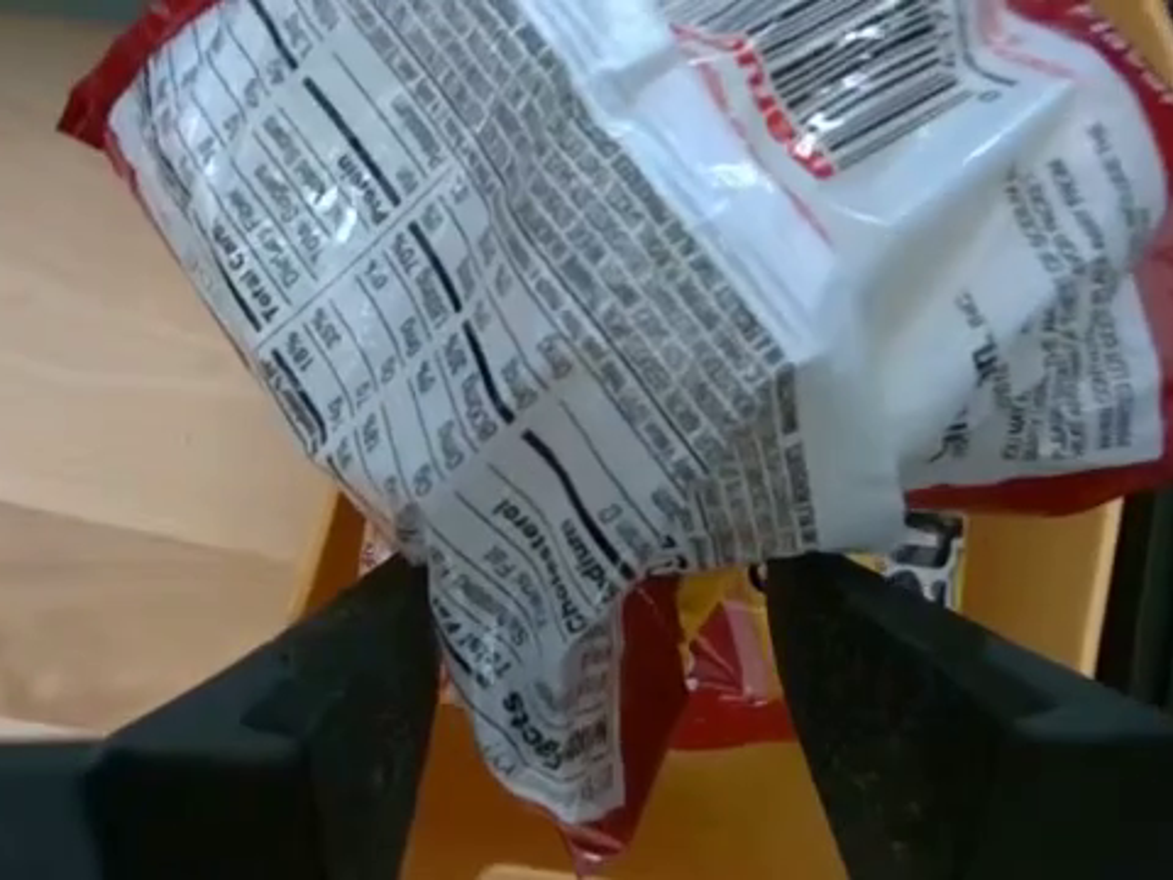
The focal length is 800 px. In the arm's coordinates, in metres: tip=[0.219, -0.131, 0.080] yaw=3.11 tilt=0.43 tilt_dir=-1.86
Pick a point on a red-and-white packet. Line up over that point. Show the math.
Red-and-white packet: pixel (731, 292)
Going straight down, the gripper lands at: (607, 577)
Gap right in the image: about 0.002 m
Gap up in the image: about 0.030 m
Image right, in the arm's axes = (cos(yaw), sin(yaw)) = (cos(3.11), sin(3.11)) = (-1.000, 0.032)
Image up, in the arm's axes = (-sin(yaw), cos(yaw)) = (-0.032, -1.000)
Move = gap right * image right + gap up * image up = 0.002 * (-1.000, 0.032) + 0.030 * (-0.032, -1.000) = (-0.003, -0.030) m
Target = tip + move = (0.219, -0.131) + (-0.003, -0.030) = (0.216, -0.161) m
Distance to move = sqrt((-0.003)^2 + (-0.030)^2) = 0.030 m
Lined up before the move (within 0.02 m)? 0.030 >= 0.02, so no
